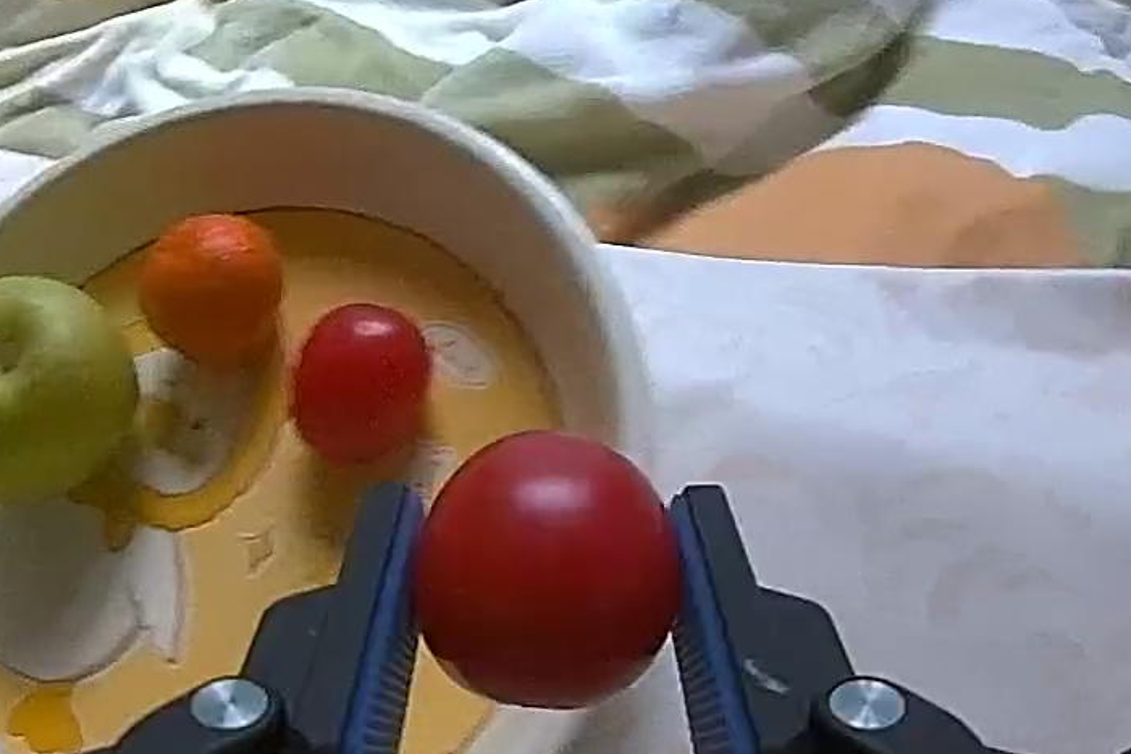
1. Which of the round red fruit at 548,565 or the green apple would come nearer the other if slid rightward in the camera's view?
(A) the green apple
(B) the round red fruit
A
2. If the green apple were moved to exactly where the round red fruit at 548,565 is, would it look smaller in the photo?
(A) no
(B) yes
A
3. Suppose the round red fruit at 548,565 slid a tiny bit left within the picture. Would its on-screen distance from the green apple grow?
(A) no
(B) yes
A
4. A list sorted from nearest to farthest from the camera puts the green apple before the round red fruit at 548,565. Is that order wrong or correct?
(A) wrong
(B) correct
A
